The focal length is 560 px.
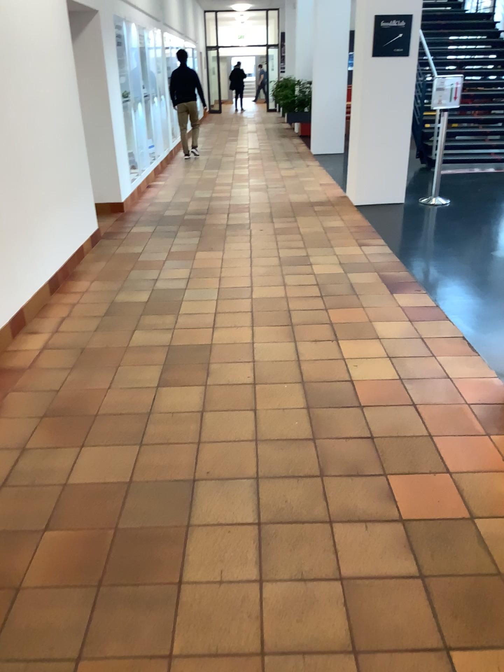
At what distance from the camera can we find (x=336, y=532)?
1922 millimetres

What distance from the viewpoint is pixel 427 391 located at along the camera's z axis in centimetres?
278

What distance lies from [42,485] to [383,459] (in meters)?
1.37

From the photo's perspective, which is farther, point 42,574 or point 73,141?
point 73,141

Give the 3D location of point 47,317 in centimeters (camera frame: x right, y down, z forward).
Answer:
(-135, -7, 370)

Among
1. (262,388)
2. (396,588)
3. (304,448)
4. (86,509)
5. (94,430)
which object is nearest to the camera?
(396,588)

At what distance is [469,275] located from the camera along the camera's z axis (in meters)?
4.24

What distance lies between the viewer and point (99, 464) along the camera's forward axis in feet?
7.56

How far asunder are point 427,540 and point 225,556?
0.68 meters

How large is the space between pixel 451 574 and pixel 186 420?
130cm

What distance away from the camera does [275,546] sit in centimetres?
187

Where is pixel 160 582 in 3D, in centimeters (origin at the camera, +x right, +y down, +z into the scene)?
(-28, 80, 175)

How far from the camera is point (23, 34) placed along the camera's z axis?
368cm

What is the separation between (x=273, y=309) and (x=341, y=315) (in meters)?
0.46

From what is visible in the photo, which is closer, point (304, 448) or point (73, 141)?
point (304, 448)

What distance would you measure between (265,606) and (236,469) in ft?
2.15

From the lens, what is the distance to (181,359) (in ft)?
10.3

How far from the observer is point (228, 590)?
171cm

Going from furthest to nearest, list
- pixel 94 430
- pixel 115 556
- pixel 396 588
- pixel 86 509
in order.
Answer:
pixel 94 430
pixel 86 509
pixel 115 556
pixel 396 588

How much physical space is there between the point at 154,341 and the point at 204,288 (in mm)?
923

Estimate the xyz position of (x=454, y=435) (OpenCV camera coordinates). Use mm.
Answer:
(882, 465, 2422)

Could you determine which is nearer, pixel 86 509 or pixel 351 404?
pixel 86 509

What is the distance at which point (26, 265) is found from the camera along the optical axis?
12.1 feet
